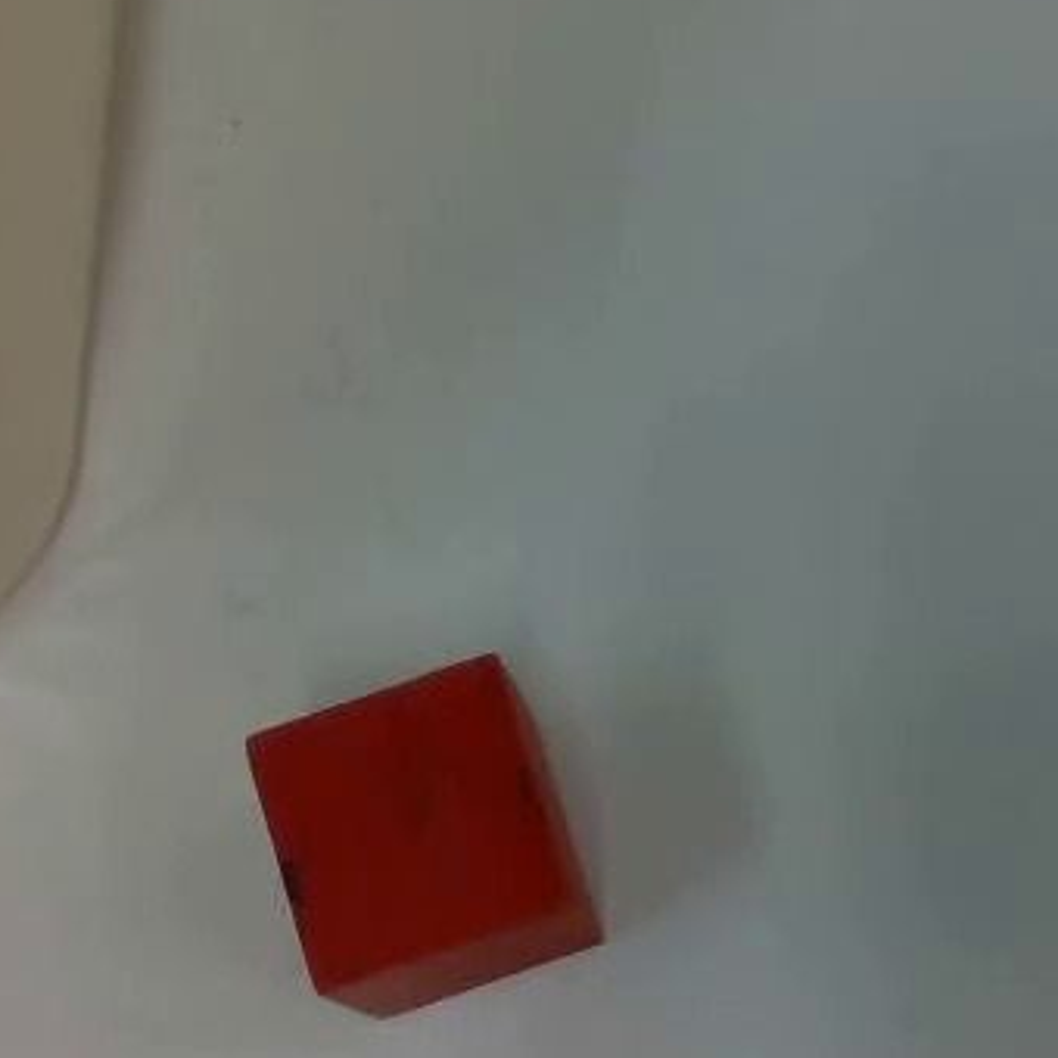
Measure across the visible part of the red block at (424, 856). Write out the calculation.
Actual size ≈ 6.0 cm
Endpoints: (369, 696), (470, 987)
Size in the image = √((470 - 369)² + (987 - 696)²) = 308 px
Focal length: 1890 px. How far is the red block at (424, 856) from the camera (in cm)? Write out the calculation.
Depth = focal length · actual size / size in the image = 1890 · 6.0 / 308 = 36.8 cm
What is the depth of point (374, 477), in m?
0.41
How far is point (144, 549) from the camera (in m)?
0.41
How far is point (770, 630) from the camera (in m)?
0.40
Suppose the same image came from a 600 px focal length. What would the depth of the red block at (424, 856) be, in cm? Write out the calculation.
Depth = focal length · actual size / size in the image = 600 · 6.0 / 308 = 11.7 cm
